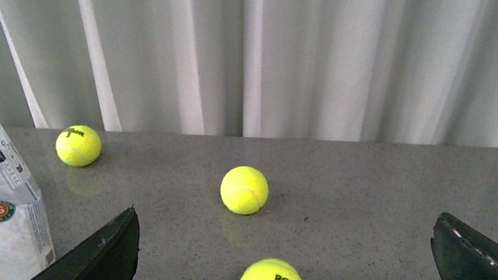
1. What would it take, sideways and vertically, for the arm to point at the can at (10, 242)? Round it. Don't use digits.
Left: nine inches, down: seven inches
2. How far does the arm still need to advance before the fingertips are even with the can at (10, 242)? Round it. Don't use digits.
Six inches
